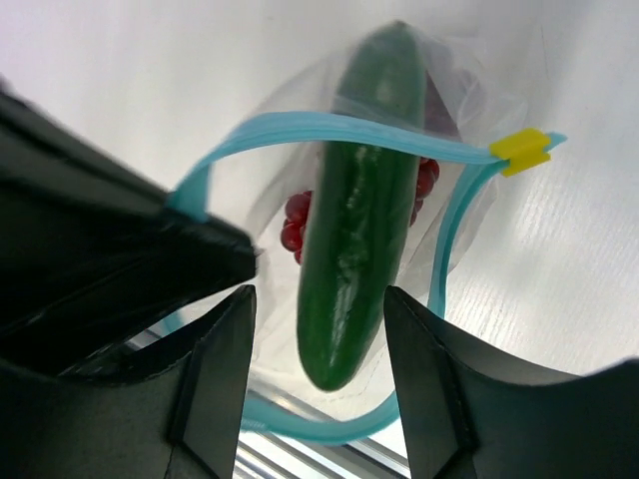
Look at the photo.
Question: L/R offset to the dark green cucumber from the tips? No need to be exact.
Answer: right 2 centimetres

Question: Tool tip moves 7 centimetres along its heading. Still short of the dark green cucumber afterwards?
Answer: no

